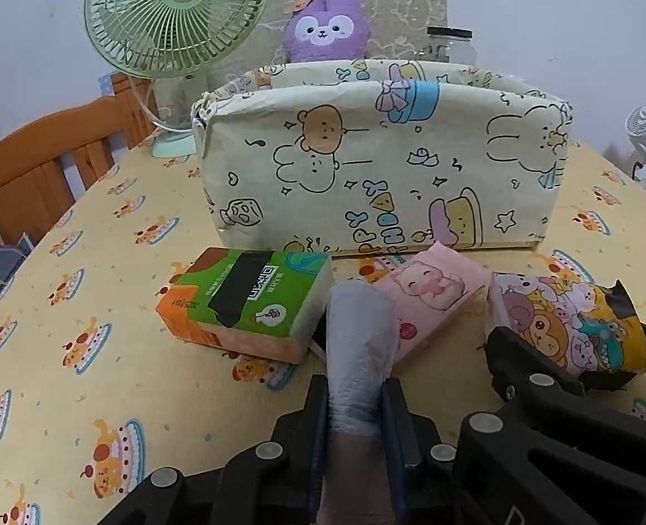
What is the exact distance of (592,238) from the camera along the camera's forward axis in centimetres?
19.4

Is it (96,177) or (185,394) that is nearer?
(185,394)

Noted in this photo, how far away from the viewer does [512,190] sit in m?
0.161

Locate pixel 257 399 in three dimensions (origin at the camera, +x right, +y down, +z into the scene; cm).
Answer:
(-2.8, 5.5, 13.0)

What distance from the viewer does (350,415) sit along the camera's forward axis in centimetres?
9.0

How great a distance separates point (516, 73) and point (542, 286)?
625 mm

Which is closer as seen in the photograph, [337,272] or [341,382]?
[341,382]

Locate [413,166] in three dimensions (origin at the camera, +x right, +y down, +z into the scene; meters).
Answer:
(0.042, -0.047, 0.157)

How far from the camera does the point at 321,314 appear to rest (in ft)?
0.490

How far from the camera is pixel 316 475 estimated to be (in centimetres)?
6.4

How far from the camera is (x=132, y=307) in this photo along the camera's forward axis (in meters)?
0.182

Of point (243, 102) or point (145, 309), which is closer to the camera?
point (243, 102)

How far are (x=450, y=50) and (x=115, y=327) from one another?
0.535 m

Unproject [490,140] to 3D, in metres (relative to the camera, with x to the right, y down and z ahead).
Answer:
(0.079, -0.061, 0.145)

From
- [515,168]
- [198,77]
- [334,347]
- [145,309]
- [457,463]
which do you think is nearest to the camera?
[457,463]

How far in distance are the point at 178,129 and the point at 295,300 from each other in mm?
390

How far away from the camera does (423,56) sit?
44.7 centimetres

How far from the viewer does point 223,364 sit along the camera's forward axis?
0.145m

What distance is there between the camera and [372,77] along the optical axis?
255mm

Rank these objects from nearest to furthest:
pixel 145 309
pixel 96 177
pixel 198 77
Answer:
pixel 145 309
pixel 198 77
pixel 96 177

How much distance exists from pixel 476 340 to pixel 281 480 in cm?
11.2

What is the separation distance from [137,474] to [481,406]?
0.464 ft

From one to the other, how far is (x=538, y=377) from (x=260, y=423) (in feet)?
0.328
